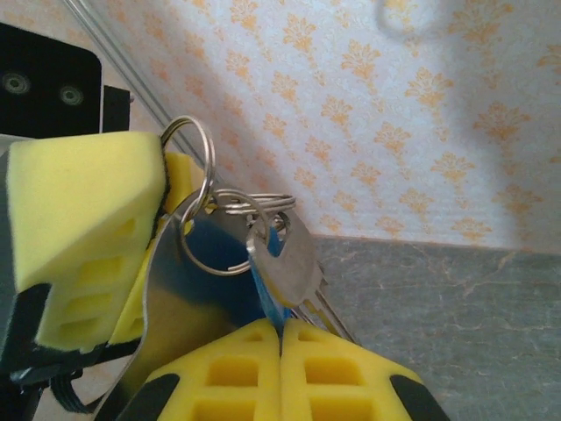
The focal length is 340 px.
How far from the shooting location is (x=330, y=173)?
2.105ft

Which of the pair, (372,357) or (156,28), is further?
(156,28)

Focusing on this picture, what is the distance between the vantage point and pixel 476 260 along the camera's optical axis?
0.539 m

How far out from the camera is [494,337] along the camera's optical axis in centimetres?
44.1

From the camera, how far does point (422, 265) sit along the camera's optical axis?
1.919ft

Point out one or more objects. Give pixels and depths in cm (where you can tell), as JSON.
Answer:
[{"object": "blue key", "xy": [267, 302], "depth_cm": 8.3}, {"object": "shiny band", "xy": [157, 294]}, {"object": "silver key", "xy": [289, 253]}]

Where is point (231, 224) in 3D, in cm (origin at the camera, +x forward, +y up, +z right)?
(8.8, -0.4, -1.3)

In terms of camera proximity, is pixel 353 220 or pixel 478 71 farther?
pixel 353 220

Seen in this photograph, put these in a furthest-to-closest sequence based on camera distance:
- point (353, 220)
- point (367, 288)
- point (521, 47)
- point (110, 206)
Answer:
point (353, 220)
point (367, 288)
point (521, 47)
point (110, 206)

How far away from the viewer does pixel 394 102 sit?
0.468 m

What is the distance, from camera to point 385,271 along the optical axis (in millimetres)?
616

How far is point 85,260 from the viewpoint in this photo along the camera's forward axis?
0.065 metres

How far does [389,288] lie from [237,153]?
1.380ft

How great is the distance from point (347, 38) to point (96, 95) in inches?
14.80

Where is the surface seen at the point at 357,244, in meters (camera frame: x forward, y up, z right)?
(0.710, -0.076, 0.151)

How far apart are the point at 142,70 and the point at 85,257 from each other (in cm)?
78.2

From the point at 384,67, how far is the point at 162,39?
424mm

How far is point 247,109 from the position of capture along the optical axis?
2.103 ft
